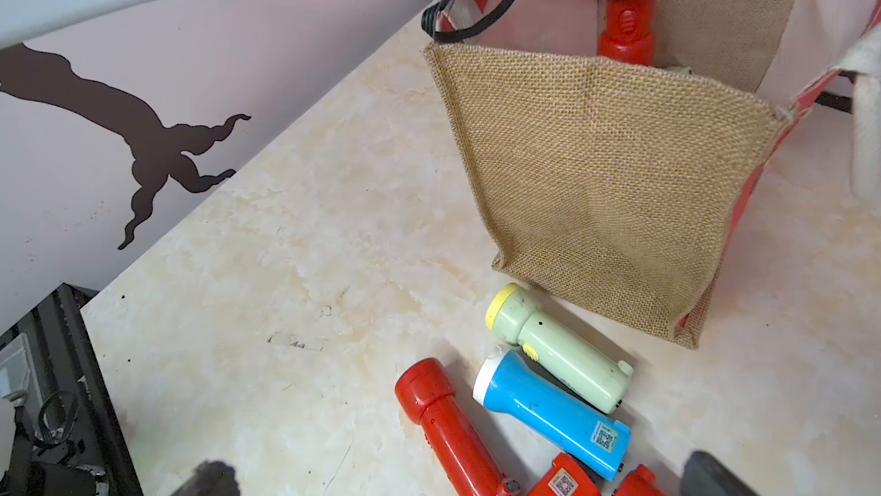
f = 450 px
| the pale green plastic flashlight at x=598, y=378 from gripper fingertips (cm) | 27.8 |
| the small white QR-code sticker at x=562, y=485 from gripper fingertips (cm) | 26.2 |
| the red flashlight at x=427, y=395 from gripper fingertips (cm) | 28.2 |
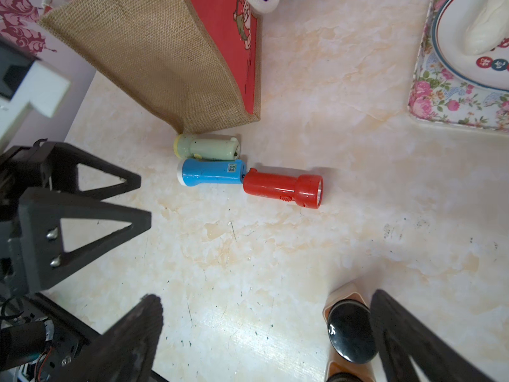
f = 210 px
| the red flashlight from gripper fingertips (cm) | 23.1 |
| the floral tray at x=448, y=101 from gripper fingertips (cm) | 37.2 |
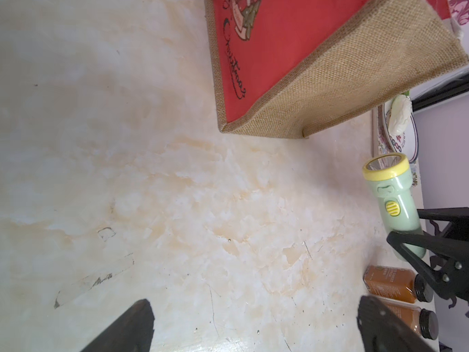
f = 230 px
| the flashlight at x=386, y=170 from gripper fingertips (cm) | 20.6 |
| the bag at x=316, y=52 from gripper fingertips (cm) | 19.5 |
